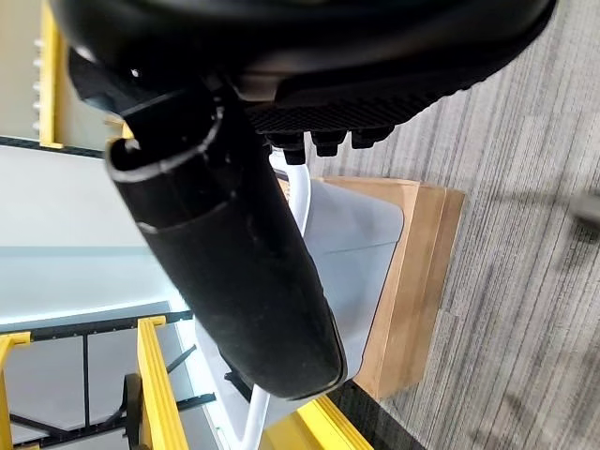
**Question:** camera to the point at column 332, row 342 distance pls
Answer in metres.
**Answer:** 0.087 metres

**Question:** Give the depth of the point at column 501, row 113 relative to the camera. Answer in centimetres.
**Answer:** 59.5 centimetres

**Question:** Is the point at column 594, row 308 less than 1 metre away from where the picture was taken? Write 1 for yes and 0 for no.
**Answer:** 1

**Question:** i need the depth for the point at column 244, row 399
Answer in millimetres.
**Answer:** 579 millimetres

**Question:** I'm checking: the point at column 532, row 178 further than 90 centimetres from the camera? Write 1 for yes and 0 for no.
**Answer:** 0

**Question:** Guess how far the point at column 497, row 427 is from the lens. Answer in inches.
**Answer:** 23.1 inches

